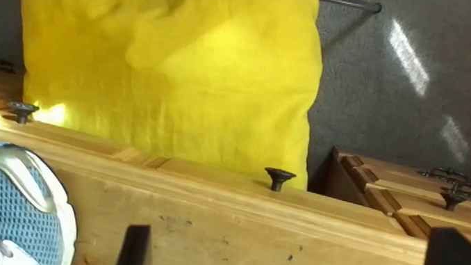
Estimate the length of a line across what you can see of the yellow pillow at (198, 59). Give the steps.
Physical size ≈ 38.6 cm
Endpoints: (24, 54), (321, 64)
Size in the image = √((321 - 24)² + (64 - 54)²) = 297 px
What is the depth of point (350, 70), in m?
1.059
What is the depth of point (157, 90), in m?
0.609
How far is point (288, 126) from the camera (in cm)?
62.6
